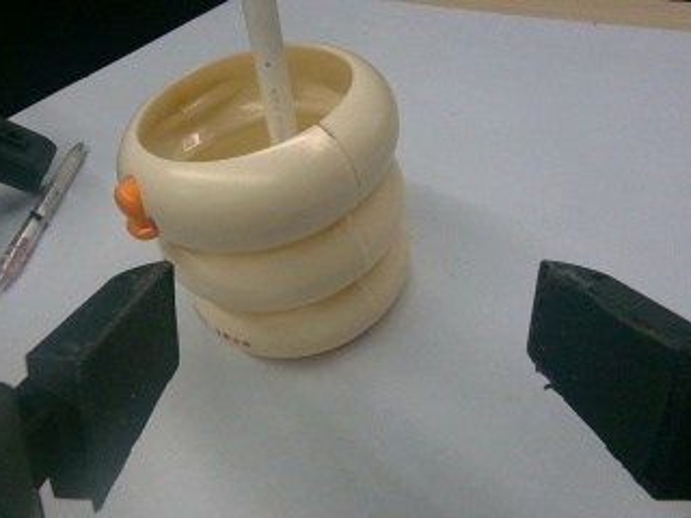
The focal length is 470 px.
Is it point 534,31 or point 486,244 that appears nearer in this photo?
point 486,244

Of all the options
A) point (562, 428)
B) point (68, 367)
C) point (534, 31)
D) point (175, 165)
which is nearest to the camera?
point (68, 367)

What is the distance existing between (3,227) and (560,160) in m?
0.35

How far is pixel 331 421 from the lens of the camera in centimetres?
17.7

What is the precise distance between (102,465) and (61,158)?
0.36 metres

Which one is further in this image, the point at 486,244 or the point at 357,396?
the point at 486,244

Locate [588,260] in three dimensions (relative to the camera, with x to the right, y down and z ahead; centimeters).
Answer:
(10.4, 0.1, 21.0)

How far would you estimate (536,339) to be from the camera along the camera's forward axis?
97mm

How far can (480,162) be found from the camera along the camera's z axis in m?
0.27

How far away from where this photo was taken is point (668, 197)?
228mm

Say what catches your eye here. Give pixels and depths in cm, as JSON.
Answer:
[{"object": "pale rubber grip", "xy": [39, 216], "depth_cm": 29.3}, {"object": "cream ringed pen holder", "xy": [271, 210], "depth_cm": 13.4}, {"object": "white pen", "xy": [268, 70], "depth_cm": 17.7}]

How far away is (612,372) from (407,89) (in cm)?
29.2

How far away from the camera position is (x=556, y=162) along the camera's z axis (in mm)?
257

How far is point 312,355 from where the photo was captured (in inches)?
7.38

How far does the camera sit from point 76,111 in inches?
16.04

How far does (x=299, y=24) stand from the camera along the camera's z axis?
457 millimetres

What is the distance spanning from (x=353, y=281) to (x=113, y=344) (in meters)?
0.11

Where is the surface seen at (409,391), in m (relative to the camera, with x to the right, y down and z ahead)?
(0.024, 0.051, 0.181)
